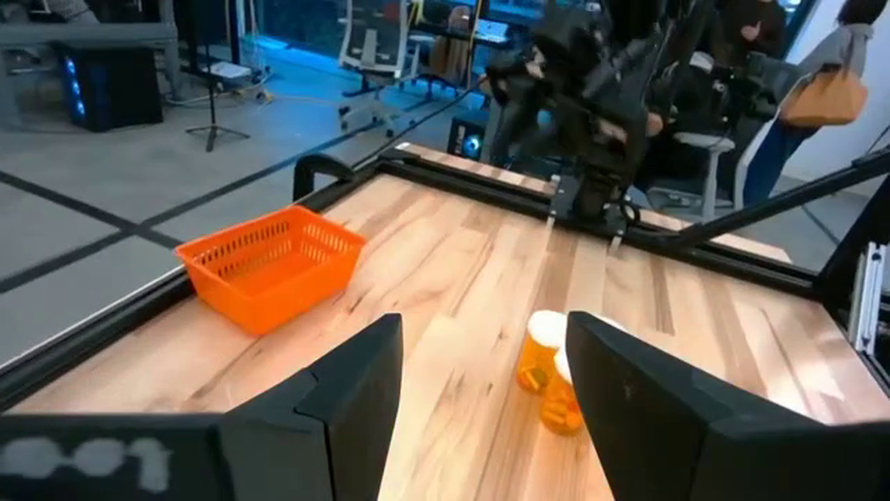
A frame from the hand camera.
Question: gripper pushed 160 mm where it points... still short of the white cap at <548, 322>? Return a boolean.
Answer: true

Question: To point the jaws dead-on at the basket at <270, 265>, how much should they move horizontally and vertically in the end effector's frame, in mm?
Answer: left by 209 mm / down by 125 mm

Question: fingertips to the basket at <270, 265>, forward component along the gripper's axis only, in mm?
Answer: 368 mm

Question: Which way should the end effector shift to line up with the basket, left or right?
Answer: left

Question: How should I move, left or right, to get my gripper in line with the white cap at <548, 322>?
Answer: right

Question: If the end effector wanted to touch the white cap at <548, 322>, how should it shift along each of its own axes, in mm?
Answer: right by 77 mm / down by 134 mm / forward by 255 mm

